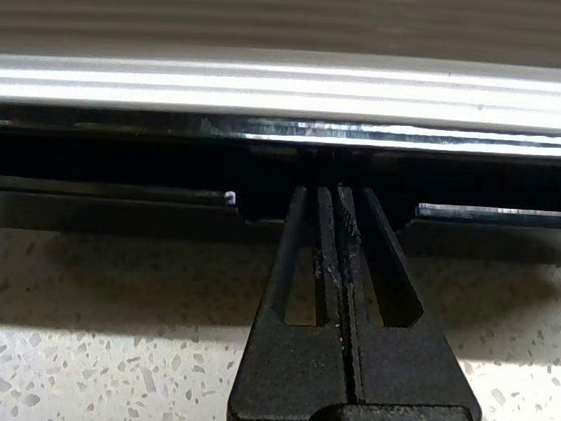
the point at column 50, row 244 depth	170 mm
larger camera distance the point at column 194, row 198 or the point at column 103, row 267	the point at column 103, row 267
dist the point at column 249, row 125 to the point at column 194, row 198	23 mm
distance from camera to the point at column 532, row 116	109 mm
